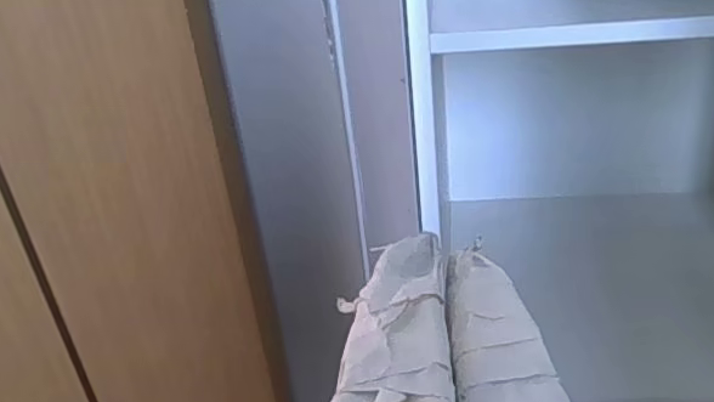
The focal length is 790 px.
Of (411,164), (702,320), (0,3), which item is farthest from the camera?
(702,320)

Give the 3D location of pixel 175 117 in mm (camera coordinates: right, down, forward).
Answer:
(-109, -49, 486)

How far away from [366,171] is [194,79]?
0.203m

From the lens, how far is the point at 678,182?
118.9cm

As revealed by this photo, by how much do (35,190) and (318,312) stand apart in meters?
0.280

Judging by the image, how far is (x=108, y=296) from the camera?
541 mm

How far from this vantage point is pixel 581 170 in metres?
1.201

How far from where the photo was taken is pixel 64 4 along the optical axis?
1.506ft

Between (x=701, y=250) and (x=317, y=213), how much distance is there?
2.170 ft

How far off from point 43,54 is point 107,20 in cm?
4.5

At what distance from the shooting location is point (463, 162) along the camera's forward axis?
120.8 cm

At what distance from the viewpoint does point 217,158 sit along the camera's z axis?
49.6 centimetres

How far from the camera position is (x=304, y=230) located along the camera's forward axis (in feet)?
2.157

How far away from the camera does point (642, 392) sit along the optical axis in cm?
88.3

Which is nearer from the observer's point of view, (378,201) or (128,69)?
(128,69)

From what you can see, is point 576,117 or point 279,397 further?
point 576,117

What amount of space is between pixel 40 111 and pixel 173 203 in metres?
0.095

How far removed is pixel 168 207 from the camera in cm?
51.1

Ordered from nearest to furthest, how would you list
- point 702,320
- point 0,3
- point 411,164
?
1. point 0,3
2. point 411,164
3. point 702,320

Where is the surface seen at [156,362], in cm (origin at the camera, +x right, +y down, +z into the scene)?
(-14.6, 11.8, 56.5)

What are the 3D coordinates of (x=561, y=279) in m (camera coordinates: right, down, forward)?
(0.278, 0.108, 1.062)

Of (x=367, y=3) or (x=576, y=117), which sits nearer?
(x=367, y=3)

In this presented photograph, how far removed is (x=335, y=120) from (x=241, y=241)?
5.37 inches
